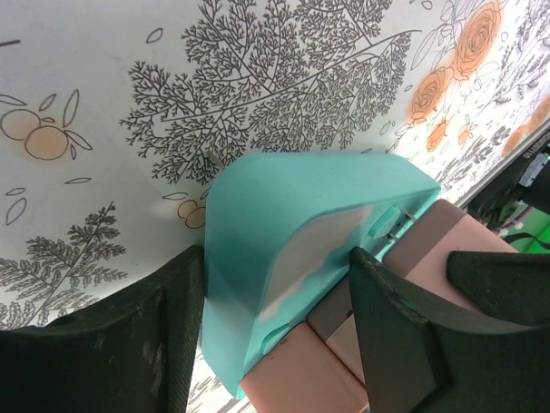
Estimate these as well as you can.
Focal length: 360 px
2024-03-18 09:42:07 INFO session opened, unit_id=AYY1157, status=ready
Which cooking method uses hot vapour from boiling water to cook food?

Steaming

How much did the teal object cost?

The photo can't tell us its price

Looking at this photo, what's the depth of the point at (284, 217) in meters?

0.103 metres.

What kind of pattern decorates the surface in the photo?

A botanical print of plants and flowers

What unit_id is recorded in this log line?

AYY1157

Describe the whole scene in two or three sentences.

A close-up view shows black gripper fingers and pinkish-brown pads beside a teal, rounded object. Beneath it is a pale surface printed with dark leafy sprigs and orange flowers and fruit. Some dark equipment and a patch of bright green are visible at the right edge.

